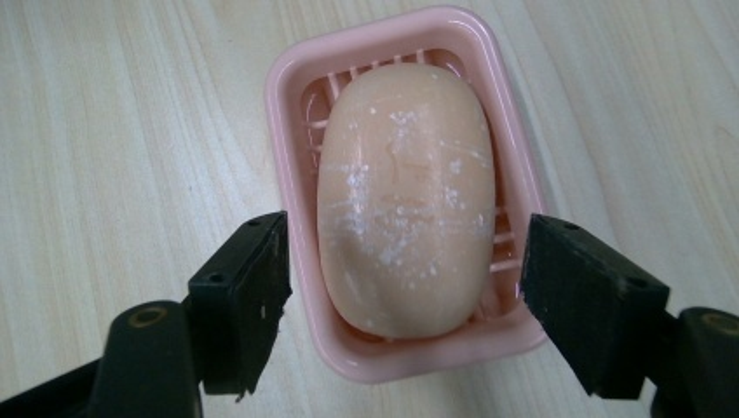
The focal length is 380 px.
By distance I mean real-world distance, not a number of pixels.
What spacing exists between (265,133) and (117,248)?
0.280ft

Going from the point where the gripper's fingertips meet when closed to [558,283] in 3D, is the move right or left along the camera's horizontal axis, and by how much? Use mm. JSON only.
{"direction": "right", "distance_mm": 32}

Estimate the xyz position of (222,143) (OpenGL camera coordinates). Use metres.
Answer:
(-0.066, 0.029, -0.171)

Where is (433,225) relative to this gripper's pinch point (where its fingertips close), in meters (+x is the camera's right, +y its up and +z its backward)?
(0.010, 0.001, -0.002)

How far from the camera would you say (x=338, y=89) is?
0.477 feet

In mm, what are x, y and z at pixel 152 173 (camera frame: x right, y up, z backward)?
(-99, 16, -173)

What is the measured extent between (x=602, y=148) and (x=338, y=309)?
12.3 cm

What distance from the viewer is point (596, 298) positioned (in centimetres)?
6.9

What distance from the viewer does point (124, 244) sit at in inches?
6.71

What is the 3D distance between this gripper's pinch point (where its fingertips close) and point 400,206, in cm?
0.8

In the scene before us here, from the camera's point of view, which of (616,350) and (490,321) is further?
(490,321)

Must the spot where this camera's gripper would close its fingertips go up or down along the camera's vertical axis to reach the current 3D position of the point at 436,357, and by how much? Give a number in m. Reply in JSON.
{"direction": "down", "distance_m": 0.041}

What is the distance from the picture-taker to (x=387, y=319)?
117mm

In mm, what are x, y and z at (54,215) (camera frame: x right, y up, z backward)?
(-147, -3, -175)

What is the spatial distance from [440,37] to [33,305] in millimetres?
211

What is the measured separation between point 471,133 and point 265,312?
0.081 metres

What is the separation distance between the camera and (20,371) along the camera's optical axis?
0.553 feet

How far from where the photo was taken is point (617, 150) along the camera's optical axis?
153 millimetres

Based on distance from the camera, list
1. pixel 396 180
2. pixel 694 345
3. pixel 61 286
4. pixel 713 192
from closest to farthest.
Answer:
pixel 694 345, pixel 396 180, pixel 713 192, pixel 61 286

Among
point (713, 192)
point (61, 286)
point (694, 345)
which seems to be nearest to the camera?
point (694, 345)

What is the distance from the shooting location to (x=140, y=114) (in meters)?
0.177

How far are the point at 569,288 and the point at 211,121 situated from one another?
158 millimetres

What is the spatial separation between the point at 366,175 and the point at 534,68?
96 mm

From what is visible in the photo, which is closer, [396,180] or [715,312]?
[715,312]

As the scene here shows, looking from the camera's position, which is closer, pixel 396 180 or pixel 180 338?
pixel 180 338

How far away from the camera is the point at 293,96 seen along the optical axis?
0.450ft

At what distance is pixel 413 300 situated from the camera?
0.114 m
